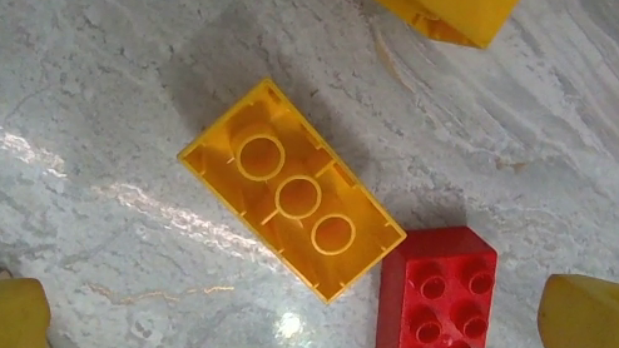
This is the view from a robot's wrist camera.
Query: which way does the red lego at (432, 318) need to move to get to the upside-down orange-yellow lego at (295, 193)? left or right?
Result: left
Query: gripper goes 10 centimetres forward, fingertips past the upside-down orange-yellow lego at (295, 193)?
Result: yes
